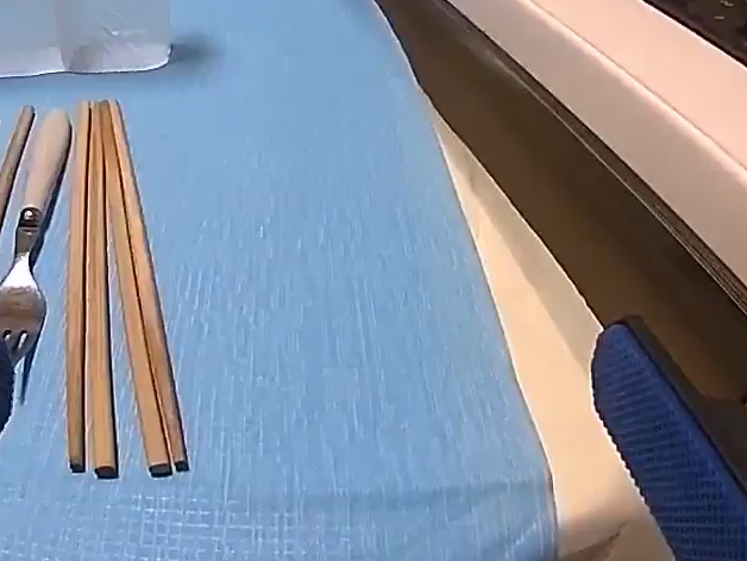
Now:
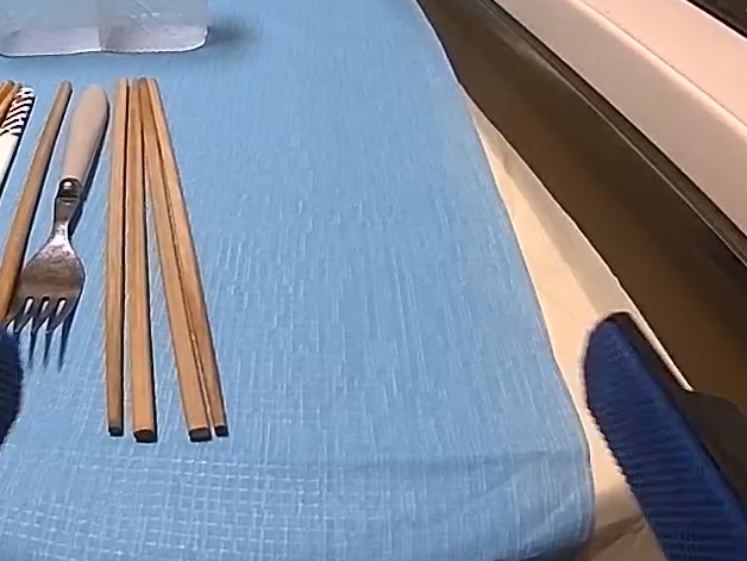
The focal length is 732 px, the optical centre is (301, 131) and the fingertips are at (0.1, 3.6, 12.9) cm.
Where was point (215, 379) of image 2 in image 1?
[176, 413]
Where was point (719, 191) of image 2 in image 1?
[686, 206]
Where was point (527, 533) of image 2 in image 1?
out of view
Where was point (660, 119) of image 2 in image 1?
[627, 132]
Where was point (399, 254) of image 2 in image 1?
[360, 279]
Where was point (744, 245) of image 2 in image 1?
[712, 261]
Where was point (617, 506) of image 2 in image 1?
[584, 533]
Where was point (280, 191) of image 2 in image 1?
[241, 215]
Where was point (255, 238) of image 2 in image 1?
[216, 266]
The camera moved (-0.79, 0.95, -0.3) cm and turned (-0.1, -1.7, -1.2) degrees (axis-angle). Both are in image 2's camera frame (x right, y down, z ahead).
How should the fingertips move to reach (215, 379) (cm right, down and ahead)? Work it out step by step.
Same point in image 1: (176, 413)
Lens distortion: too large to triangulate
Depth by eye: about 22.5 cm
Right of the camera: about -2.8 cm
Down from the camera: about 8.0 cm
Offset = (right, down, depth) - fingertips = (-2.8, 8.0, 22.5) - (0.1, 3.6, 12.9) = (-2.9, 4.4, 9.6) cm
Would the fingertips close on that exact spot? no
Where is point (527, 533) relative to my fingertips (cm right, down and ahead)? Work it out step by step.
Same point in image 1: out of view, so can't triangulate
Depth by eye: about 17.9 cm
Right of the camera: about 6.4 cm
Down from the camera: about 11.5 cm
Offset = (right, down, depth) - fingertips = (6.4, 11.5, 17.9) - (0.1, 3.6, 12.9) = (6.3, 7.9, 5.0) cm
Would the fingertips close on that exact spot? no
